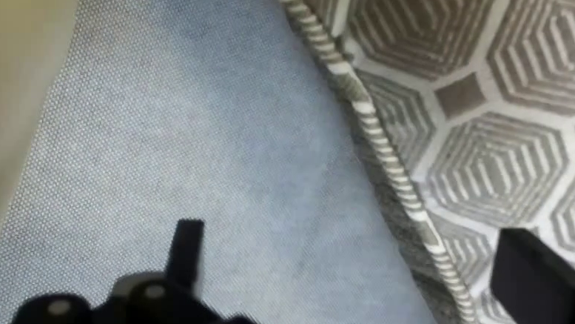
Operator: How far does the camera sit from point (240, 14)? Give it in metres.
Robot: 0.237m
Operator: How much farther from the camera is point (265, 291) than point (445, 104)? Give it in metres.
Robot: 0.063m
Operator: Does the gap between the lens and point (338, 162) exceed 0.1m?
Robot: yes
Operator: So how far is point (39, 246) from point (338, 162)? Give it in metres.
Robot: 0.143m
Operator: Point (292, 110) — depth? Give it in metres.
Robot: 0.255m
Operator: Pick the farther one: point (39, 246) or point (334, 323).
Robot: point (334, 323)
Operator: Please give distance of point (292, 110) from point (445, 104). Give it in metres.
Robot: 0.079m
